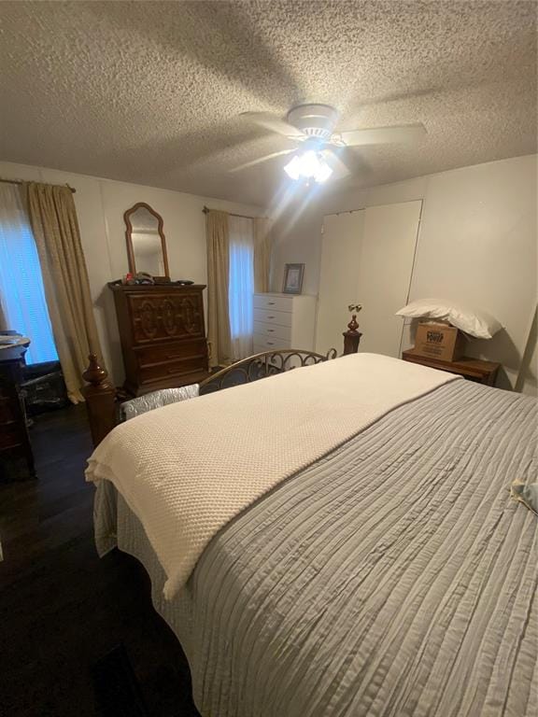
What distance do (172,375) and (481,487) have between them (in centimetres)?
309

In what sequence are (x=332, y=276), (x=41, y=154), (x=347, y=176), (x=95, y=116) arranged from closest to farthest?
(x=95, y=116) → (x=41, y=154) → (x=347, y=176) → (x=332, y=276)

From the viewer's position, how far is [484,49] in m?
1.18

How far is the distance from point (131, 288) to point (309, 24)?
248 centimetres

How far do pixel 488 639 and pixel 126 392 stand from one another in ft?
11.4

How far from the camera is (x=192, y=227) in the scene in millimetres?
3648

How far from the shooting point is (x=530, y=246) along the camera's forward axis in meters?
2.33

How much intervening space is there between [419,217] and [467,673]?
3.33 meters

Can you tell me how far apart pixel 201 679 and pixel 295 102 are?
2.36 meters

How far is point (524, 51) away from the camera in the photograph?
47.3 inches

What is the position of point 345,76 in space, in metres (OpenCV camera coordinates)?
(0.36, -1.32, 1.32)

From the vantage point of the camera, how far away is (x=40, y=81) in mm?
1395

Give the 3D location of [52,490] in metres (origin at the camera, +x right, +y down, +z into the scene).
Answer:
(-1.42, 0.87, 1.87)

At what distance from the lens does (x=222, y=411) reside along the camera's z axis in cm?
124

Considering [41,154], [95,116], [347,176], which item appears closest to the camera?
[95,116]

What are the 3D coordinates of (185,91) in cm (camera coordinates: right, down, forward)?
(-43, -138, 147)

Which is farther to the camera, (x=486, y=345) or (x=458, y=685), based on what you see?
(x=486, y=345)

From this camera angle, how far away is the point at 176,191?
11.2ft

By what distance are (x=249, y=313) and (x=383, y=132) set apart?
9.97ft

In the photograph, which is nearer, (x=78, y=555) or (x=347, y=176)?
(x=78, y=555)

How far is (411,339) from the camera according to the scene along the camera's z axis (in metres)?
3.15

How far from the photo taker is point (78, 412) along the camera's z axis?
9.53 feet

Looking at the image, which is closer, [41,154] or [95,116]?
[95,116]
